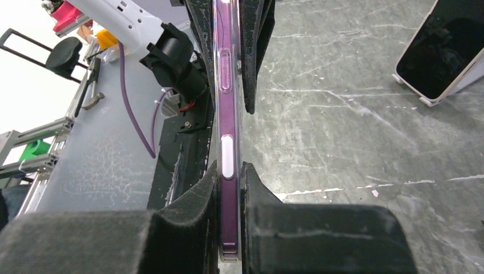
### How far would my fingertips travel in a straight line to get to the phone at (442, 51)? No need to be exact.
29 cm

